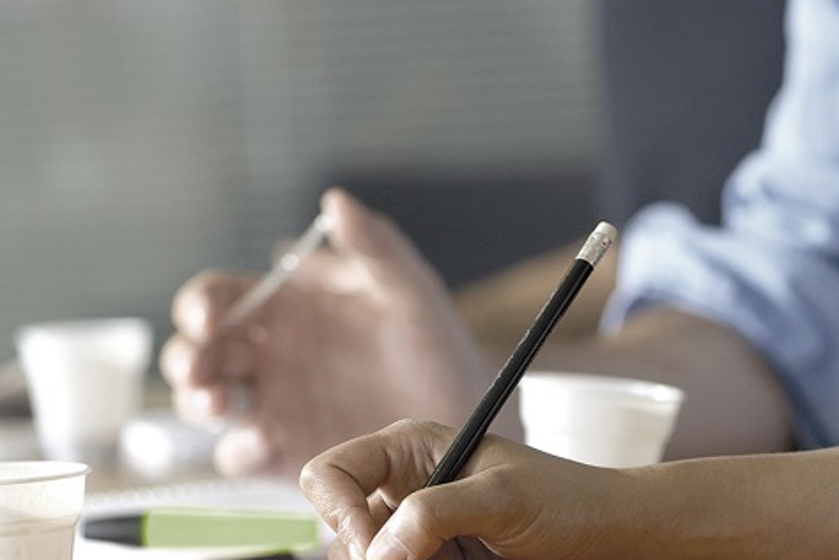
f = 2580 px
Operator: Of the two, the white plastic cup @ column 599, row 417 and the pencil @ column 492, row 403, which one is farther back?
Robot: the white plastic cup
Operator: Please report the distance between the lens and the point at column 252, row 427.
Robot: approx. 148.5 cm
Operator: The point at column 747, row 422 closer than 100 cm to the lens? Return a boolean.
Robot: false
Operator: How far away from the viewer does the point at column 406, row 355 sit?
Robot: approx. 147.4 cm
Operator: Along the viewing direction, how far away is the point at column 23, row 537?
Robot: approx. 89.6 cm
